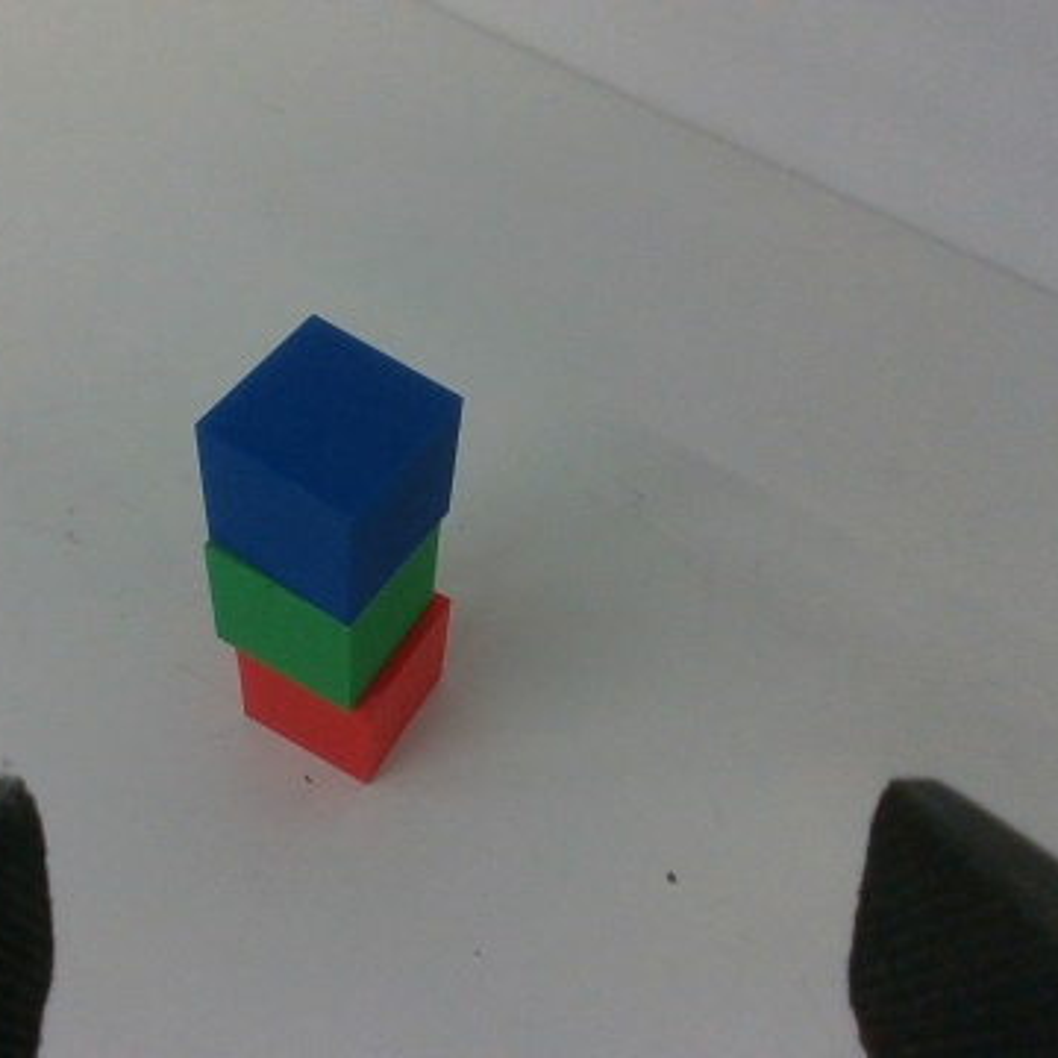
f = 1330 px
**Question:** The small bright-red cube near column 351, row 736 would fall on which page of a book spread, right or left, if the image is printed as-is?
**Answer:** left

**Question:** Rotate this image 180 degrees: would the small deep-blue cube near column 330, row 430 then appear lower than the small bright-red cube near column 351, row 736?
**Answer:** yes

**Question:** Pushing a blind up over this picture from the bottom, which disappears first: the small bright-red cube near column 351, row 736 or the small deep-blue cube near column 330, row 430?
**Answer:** the small bright-red cube

